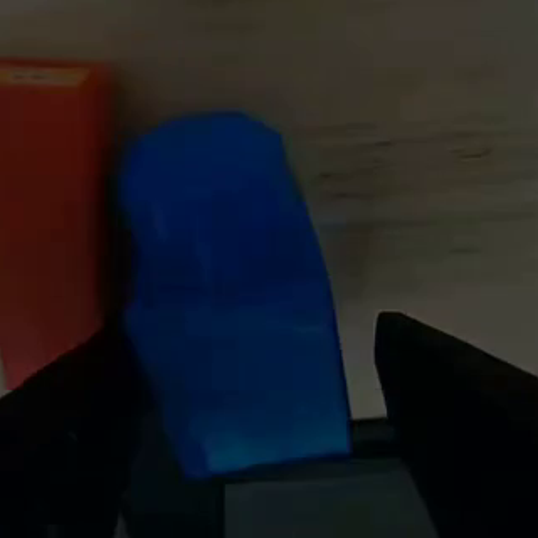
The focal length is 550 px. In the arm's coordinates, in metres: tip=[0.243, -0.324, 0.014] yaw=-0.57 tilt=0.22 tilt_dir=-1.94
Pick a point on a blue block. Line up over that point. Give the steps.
Blue block: at (234, 296)
Going straight down, the gripper lands at: (266, 335)
Error right in the image ≈ -0.007 m
Error up in the image ≈ 0.023 m
Image right, in the arm's axes = (cos(yaw), sin(yaw)) = (cos(-0.57), sin(-0.57)) = (0.842, -0.540)
Image up, in the arm's axes = (-sin(yaw), cos(yaw)) = (0.540, 0.842)
Move = error right · image right + error up · image up = -0.007 · (0.842, -0.540) + 0.023 · (0.540, 0.842) = (0.007, 0.023) m
New position = tip + move = (0.243, -0.324) + (0.007, 0.023) = (0.250, -0.301) m
Distance to move = √(0.007² + 0.023²) = 0.024 m
Lined up already (within 0.02 m)? 0.024 ≥ 0.02, so no
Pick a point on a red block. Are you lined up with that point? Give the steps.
Red block: at (26, 209)
Going straight down, the gripper lands at: (266, 335)
Error right in the image ≈ -0.042 m
Error up in the image ≈ 0.029 m
Image right, in the arm's axes = (cos(yaw), sin(yaw)) = (cos(-0.57), sin(-0.57)) = (0.842, -0.540)
Image up, in the arm's axes = (-sin(yaw), cos(yaw)) = (0.540, 0.842)
Move = error right · image right + error up · image up = -0.042 · (0.842, -0.540) + 0.029 · (0.540, 0.842) = (-0.020, 0.047) m
New position = tip + move = (0.243, -0.324) + (-0.020, 0.047) = (0.223, -0.277) m
Distance to move = √((-0.020)² + 0.047²) = 0.051 m
Lined up (within 0.02 m)? 0.051 ≥ 0.02, so no
